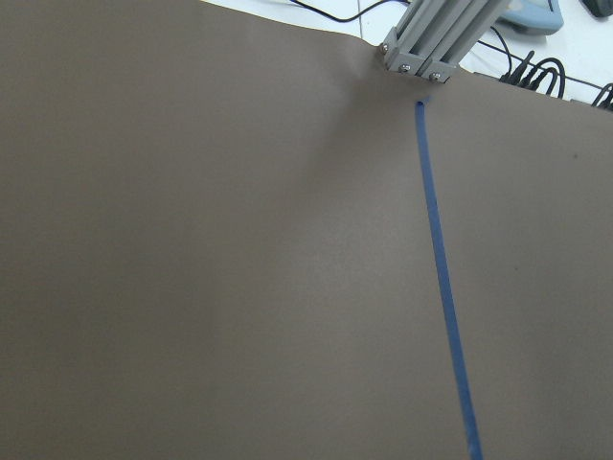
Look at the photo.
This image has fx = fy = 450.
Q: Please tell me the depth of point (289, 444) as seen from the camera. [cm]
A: 25.9 cm
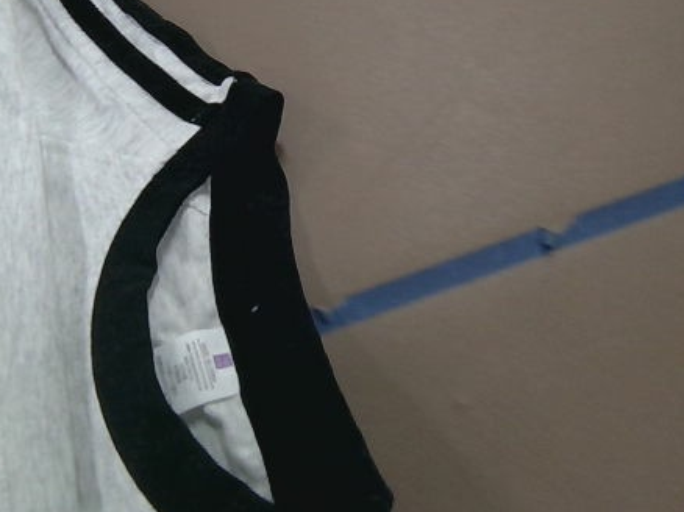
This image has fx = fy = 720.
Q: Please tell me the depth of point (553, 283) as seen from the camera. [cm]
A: 23.6 cm
